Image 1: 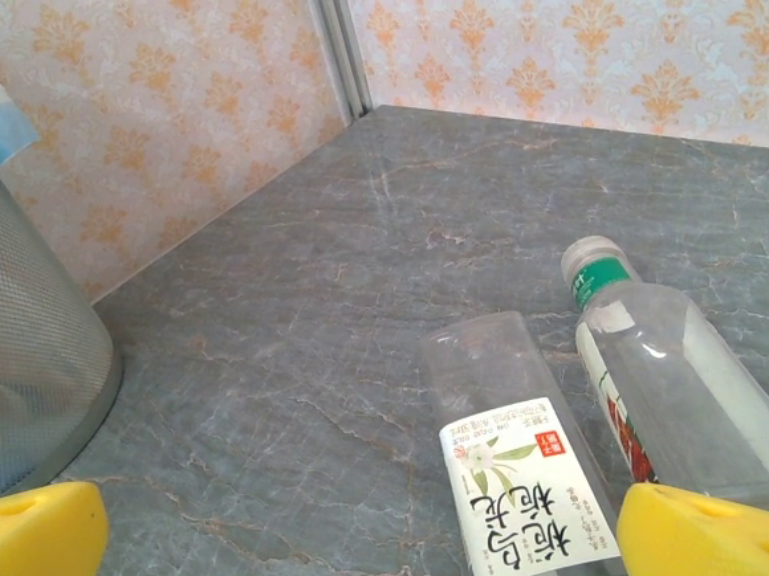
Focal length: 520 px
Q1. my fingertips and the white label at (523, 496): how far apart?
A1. 160 millimetres.

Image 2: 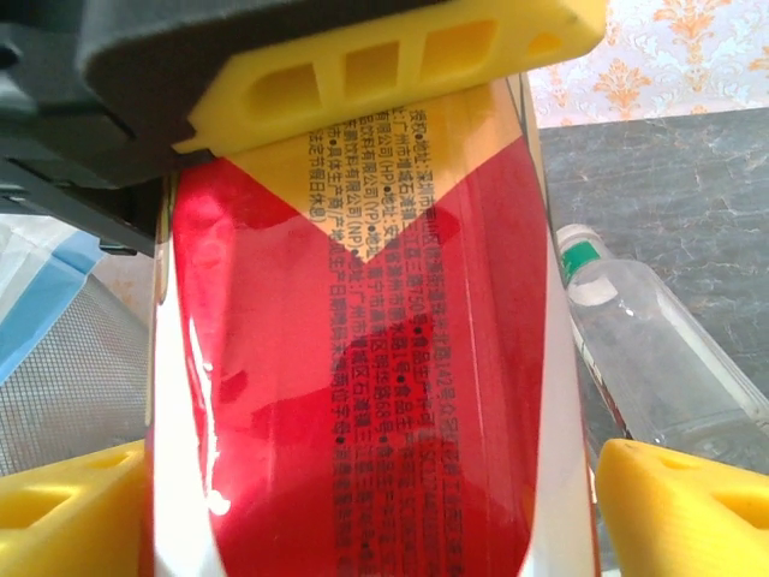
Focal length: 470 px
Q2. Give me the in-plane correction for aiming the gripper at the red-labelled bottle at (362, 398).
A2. Left: 4 millimetres, then up: 30 millimetres.

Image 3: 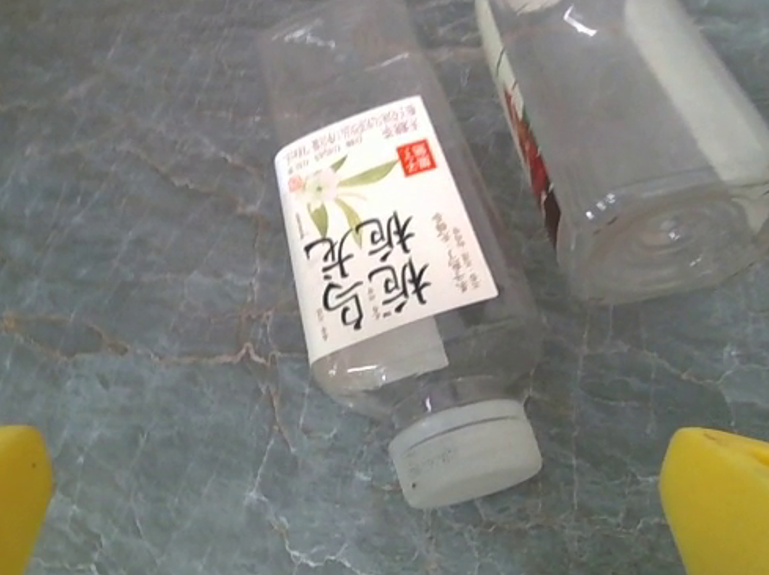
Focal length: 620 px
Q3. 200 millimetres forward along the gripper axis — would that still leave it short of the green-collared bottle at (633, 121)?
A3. No.

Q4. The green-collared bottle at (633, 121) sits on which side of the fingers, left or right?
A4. Right.

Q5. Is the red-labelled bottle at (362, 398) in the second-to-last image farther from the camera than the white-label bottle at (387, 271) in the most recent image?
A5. No.

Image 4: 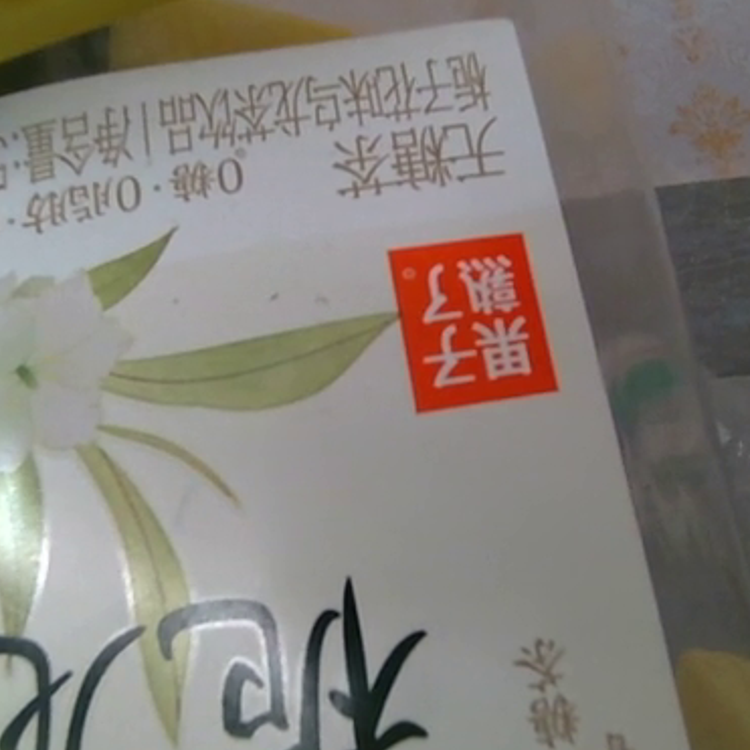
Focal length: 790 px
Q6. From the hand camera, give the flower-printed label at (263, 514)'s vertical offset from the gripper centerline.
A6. Up: 40 millimetres.

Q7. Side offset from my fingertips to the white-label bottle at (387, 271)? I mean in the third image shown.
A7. Right: 10 millimetres.

